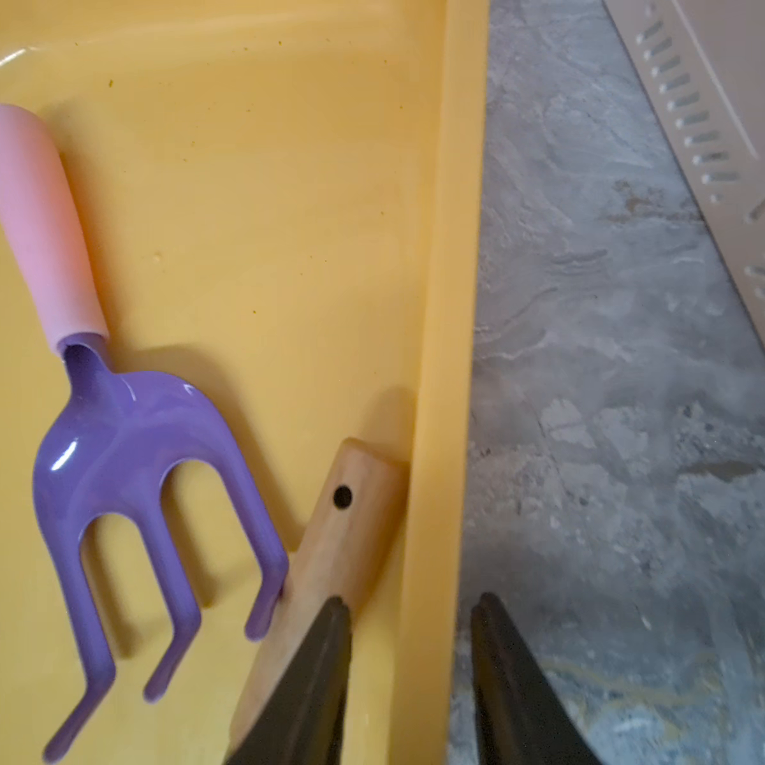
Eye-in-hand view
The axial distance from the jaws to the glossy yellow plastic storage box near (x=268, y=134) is 4.7in.
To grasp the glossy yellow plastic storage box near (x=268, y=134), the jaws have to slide left.
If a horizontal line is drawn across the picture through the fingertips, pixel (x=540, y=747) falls below it.
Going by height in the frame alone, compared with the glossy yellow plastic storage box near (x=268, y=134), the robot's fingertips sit lower.
